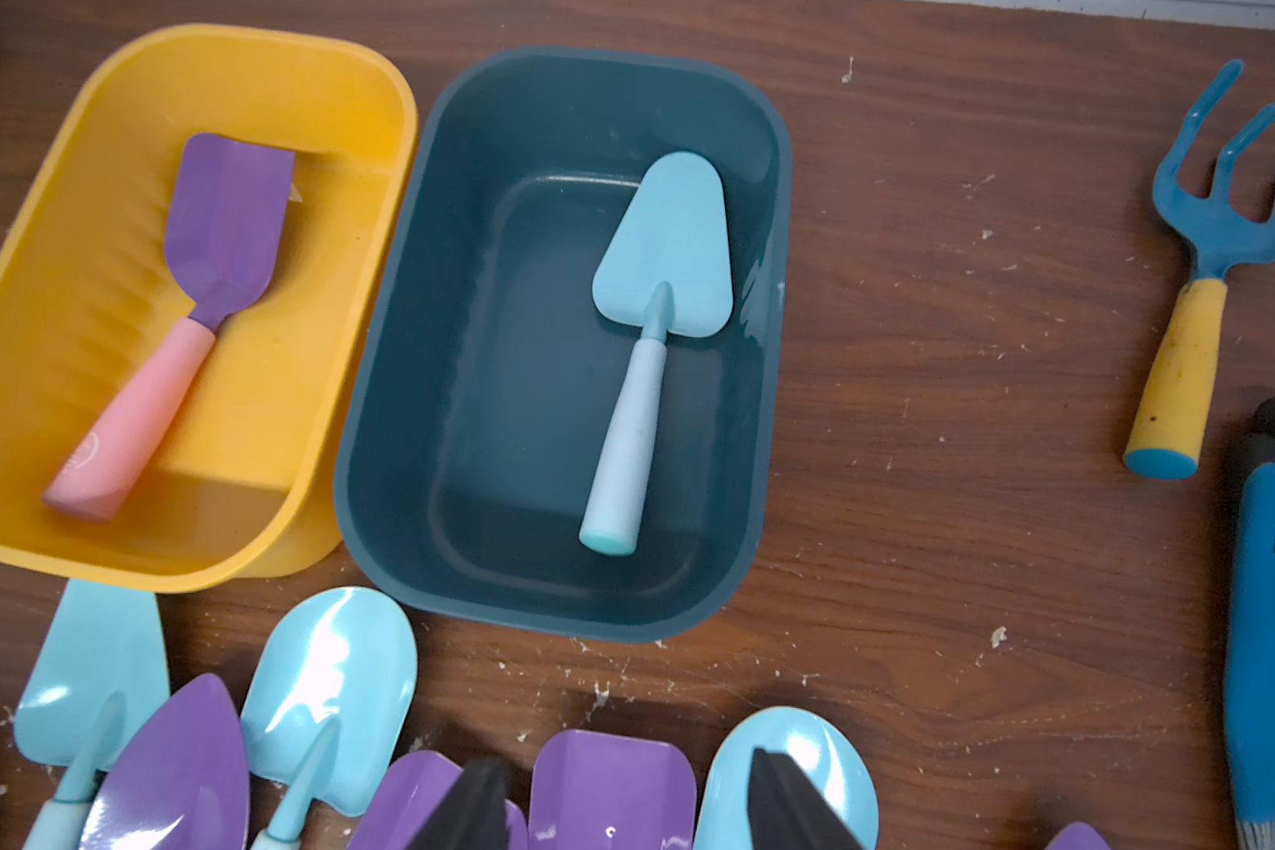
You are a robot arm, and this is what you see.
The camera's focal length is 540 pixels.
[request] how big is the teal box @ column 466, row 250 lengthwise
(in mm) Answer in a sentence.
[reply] Taking its longest dimension, the teal box @ column 466, row 250 measures about 251 mm.
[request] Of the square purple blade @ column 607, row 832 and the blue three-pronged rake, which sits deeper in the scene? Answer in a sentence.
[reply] Between the square purple blade @ column 607, row 832 and the blue three-pronged rake, the more distant from the lens is the blue three-pronged rake.
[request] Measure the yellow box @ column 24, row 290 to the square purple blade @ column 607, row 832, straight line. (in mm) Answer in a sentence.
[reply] The yellow box @ column 24, row 290 and the square purple blade @ column 607, row 832 sit about 346 mm from each other.
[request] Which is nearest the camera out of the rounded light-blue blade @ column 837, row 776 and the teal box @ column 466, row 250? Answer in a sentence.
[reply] Between the rounded light-blue blade @ column 837, row 776 and the teal box @ column 466, row 250, the one more in the foreground is the rounded light-blue blade.
